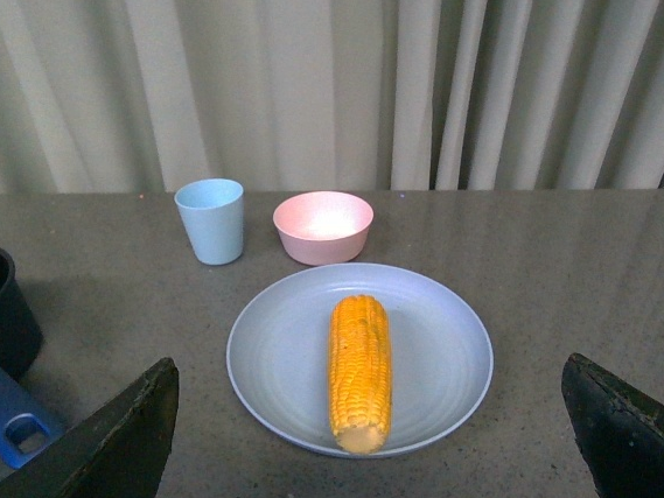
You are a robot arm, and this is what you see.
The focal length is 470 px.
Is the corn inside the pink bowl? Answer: No, it's on the plate
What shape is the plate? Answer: Round
Need the camera-distance difference: the spot at pixel (81,226) minus the spot at pixel (186,401). Answer: Something like 25.8 centimeters.
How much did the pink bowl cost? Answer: Can't tell from the photo
The spot at pixel (330,249): how much farther than the plate near (447,352)? Answer: The spot at pixel (330,249) sits 11.5 centimeters further back.
Which one is closer to the lens, the spot at pixel (221,300) or the spot at pixel (558,138), in this image? Answer: Should be the spot at pixel (221,300).
depth from camera for the spot at pixel (488,309) Answer: Maybe 47.8 centimeters.
